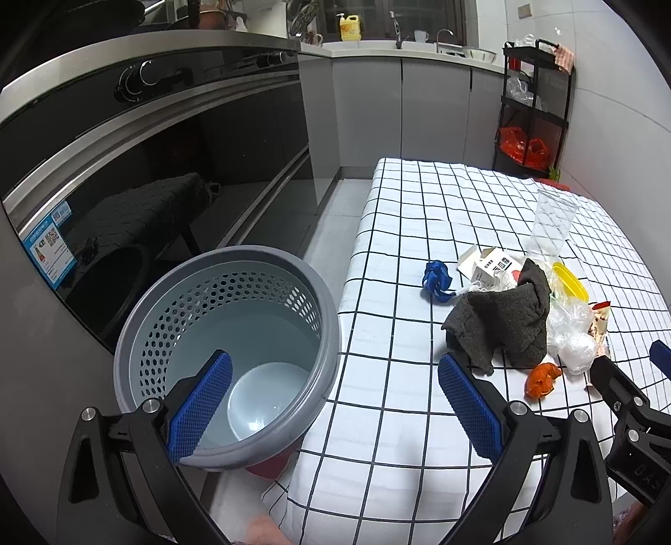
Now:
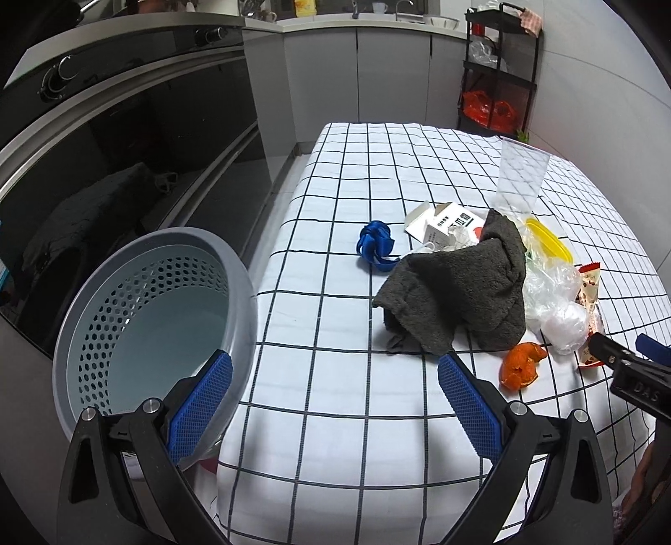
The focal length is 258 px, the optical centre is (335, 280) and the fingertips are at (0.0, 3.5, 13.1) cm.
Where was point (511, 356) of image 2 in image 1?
[535, 372]
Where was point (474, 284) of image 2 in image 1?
[513, 316]
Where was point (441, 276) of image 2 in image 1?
[490, 309]
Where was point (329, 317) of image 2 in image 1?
[400, 336]
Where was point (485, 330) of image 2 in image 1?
[517, 351]
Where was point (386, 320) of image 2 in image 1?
[448, 340]
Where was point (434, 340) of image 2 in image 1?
[480, 357]
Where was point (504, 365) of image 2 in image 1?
[529, 378]
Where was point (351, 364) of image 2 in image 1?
[417, 372]
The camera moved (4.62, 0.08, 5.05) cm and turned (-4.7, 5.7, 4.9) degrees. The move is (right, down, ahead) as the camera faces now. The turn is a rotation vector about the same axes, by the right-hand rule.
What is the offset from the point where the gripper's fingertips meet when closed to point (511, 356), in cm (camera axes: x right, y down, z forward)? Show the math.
In image 1: (535, 372)
Lens distortion: too large to triangulate
Depth ≈ 14.5 cm
Right of the camera ≈ 12.4 cm
Down from the camera ≈ 5.3 cm
From the fingertips = (right, down, depth) - fingertips = (12.4, 5.3, 14.5) - (0.0, 3.5, 13.1) = (12.4, 1.8, 1.4) cm
Would the fingertips close on that exact spot? no
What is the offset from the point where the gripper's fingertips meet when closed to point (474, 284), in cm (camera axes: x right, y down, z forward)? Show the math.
In image 1: (513, 316)
Lens distortion: too large to triangulate
Depth ≈ 14.1 cm
Right of the camera ≈ 8.5 cm
Down from the camera ≈ 0.2 cm
From the fingertips = (right, down, depth) - fingertips = (8.5, 0.2, 14.1) - (0.0, 3.5, 13.1) = (8.5, -3.3, 1.0) cm
Would the fingertips close on that exact spot? no
